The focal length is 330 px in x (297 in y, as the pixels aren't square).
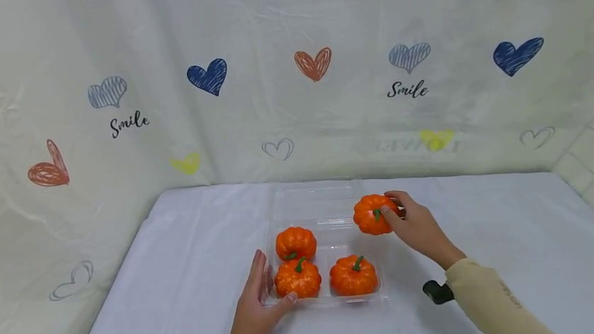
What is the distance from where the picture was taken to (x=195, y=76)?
2.168 feet

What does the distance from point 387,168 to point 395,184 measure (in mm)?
70

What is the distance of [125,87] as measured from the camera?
0.63 meters

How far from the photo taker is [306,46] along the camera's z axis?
2.081 feet

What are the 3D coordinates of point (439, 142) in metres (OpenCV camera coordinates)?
(0.353, -0.069, 0.804)

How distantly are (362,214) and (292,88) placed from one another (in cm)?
32.7

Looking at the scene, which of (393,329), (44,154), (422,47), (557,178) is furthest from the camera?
(557,178)

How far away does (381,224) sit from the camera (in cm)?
58.0

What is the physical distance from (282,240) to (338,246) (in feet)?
0.41

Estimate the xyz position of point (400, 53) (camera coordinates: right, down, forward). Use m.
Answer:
(0.209, -0.254, 0.644)

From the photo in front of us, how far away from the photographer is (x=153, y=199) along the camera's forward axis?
0.85 meters

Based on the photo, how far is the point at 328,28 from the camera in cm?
61.2

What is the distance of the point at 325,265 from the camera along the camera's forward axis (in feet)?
2.17

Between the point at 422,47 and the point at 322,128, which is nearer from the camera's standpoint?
the point at 422,47

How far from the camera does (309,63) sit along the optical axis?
2.164 ft

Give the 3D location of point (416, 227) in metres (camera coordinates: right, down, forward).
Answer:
(0.192, 0.106, 0.532)

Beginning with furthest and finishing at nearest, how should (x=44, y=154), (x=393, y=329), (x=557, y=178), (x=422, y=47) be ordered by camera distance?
(x=557, y=178) > (x=422, y=47) > (x=393, y=329) > (x=44, y=154)

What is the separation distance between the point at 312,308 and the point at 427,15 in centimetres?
62.6

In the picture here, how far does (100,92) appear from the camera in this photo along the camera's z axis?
0.60 m

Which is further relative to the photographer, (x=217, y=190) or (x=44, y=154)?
(x=217, y=190)

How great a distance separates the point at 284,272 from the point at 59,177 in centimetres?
39.3

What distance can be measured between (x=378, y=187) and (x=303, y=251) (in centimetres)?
28.7

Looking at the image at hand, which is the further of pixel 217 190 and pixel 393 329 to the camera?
pixel 217 190
